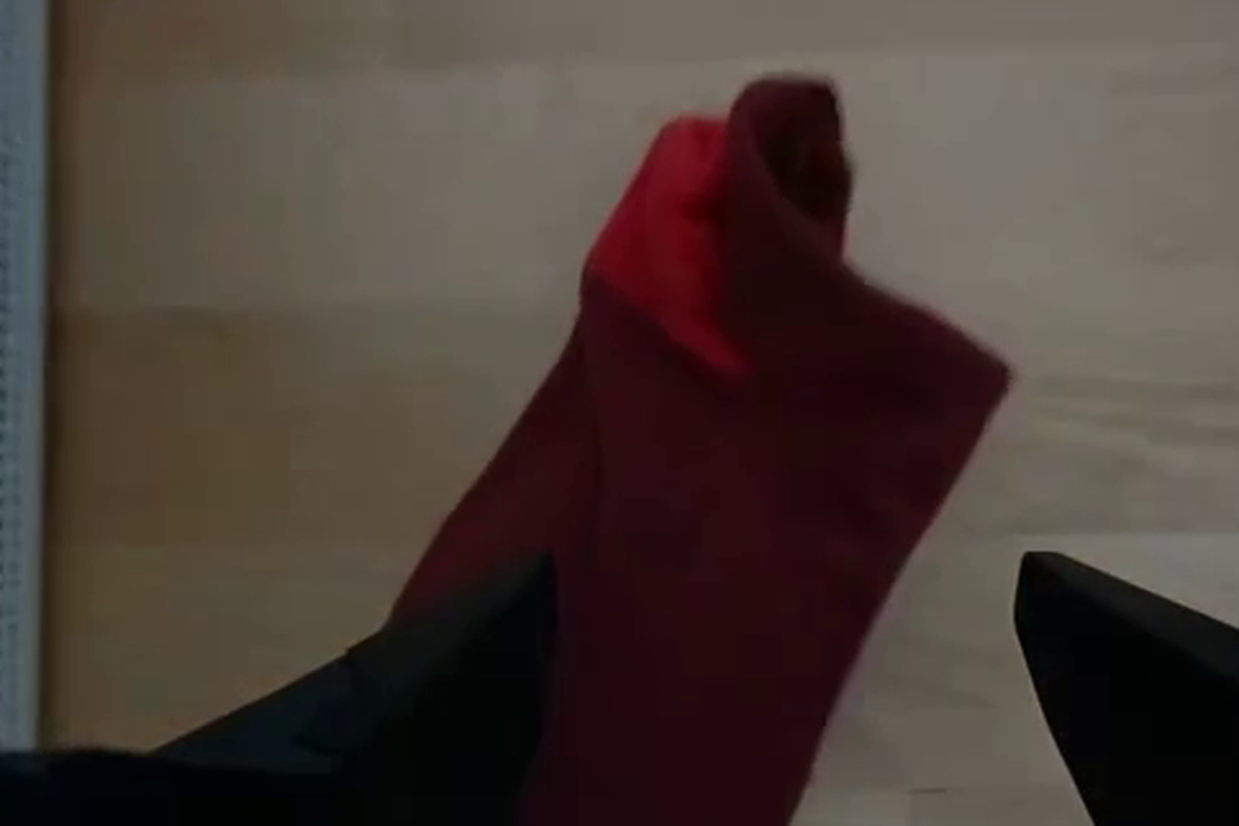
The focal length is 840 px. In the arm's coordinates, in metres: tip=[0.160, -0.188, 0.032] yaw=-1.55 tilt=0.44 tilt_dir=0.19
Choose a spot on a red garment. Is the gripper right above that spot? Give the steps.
Red garment: pixel (740, 532)
Going straight down, the gripper lands at: (789, 566)
Offset right in the image: about -0.008 m
Offset up in the image: about 0.005 m
Image right, in the arm's axes = (cos(yaw), sin(yaw)) = (cos(-1.55), sin(-1.55)) = (0.021, -1.000)
Image up, in the arm's axes = (-sin(yaw), cos(yaw)) = (1.000, 0.021)
Move = offset right * image right + offset up * image up = -0.008 * (0.021, -1.000) + 0.005 * (1.000, 0.021) = (0.005, 0.008) m
Target = tip + move = (0.160, -0.188) + (0.005, 0.008) = (0.165, -0.180) m
Length of the move = sqrt(0.005^2 + 0.008^2) = 0.009 m
Lined up (within 0.02 m)? 0.009 < 0.02, so yes
